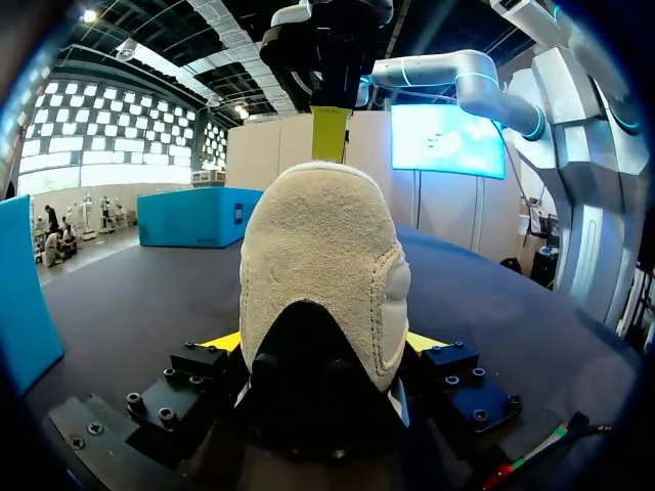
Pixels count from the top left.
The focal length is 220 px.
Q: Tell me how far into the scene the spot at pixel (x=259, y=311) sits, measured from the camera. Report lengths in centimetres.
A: 7.6cm.
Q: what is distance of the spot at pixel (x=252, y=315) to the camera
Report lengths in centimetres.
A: 7.6cm.
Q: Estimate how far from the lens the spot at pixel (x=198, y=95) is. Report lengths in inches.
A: 181.4in.
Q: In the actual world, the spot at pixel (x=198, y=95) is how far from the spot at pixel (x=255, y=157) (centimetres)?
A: 535.8cm.
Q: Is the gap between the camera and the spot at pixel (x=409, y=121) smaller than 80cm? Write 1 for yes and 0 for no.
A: 0
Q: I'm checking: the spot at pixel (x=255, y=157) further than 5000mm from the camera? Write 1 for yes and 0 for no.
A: 0
